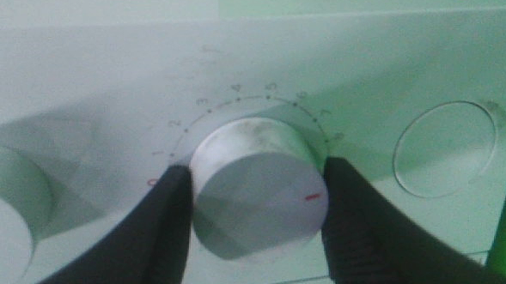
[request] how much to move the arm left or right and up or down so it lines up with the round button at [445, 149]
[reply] Right: 62 mm and up: 4 mm
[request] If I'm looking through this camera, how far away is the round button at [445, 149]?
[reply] Roughly 135 mm
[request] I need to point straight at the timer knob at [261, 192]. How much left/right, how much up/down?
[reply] Right: 3 mm and up: 7 mm
